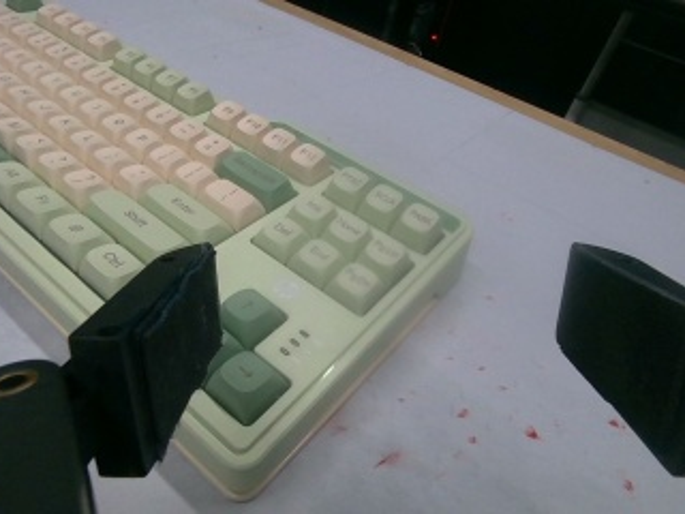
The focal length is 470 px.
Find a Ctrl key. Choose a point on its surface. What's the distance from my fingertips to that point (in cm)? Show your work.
Where the fingertips would meet: pixel (389, 283), depth ≈ 11.2 cm
Ctrl key: pixel (108, 268), depth ≈ 16.2 cm
Forward = object depth - fingertip depth = 16.2 - 11.2 = 5.0 cm
Right of the fingertips ≈ -9.4 cm
Down from the fingertips ≈ -0.2 cm
Total distance = √(forward² + right² + down²) = √(5.0² + (-9.4)² + (-0.2)²) = 10.6 cm
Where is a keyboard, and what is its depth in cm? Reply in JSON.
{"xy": [78, 153], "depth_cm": 21.2}
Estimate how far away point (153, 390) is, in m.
0.07
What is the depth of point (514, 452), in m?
0.17
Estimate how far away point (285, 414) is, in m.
0.14
